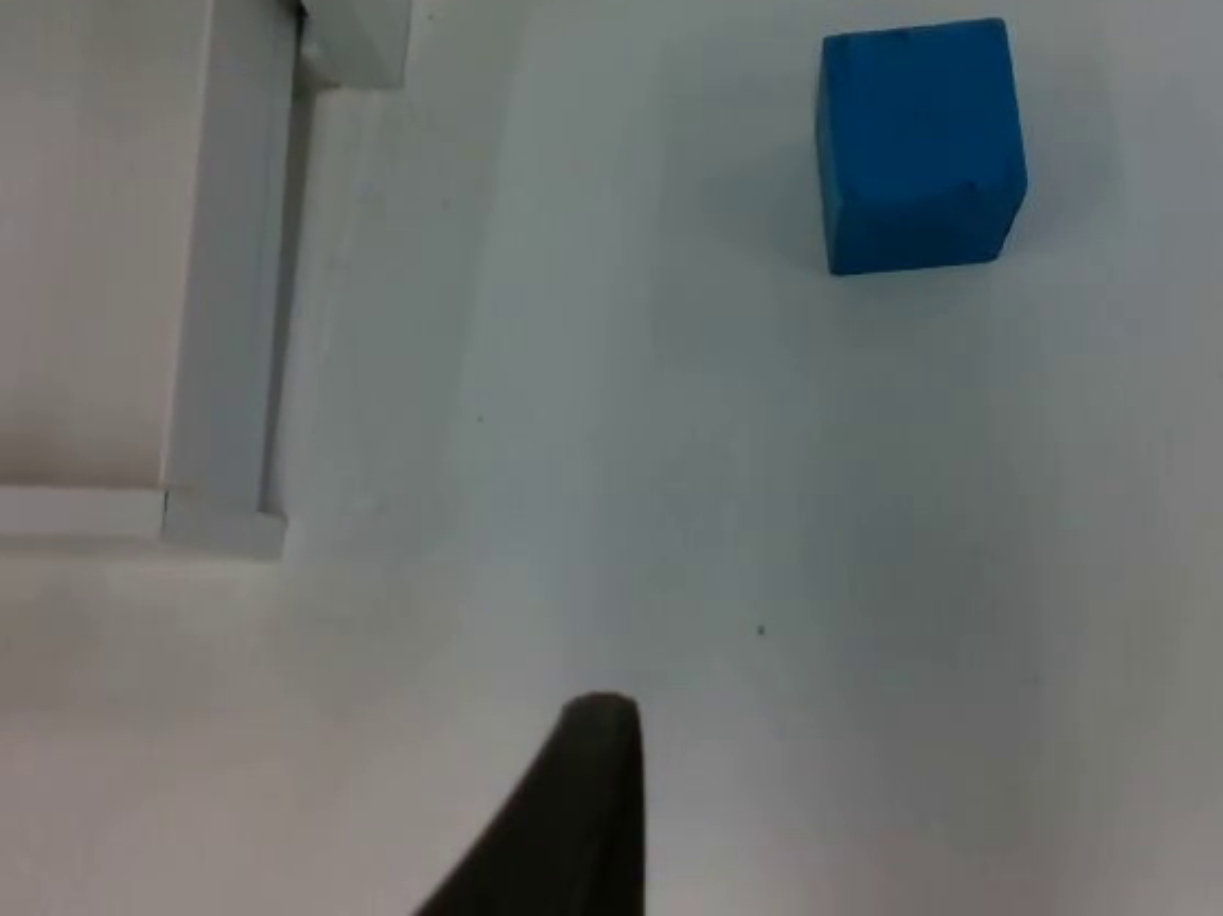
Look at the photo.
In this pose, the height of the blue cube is 5 cm.
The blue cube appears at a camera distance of 35 cm.
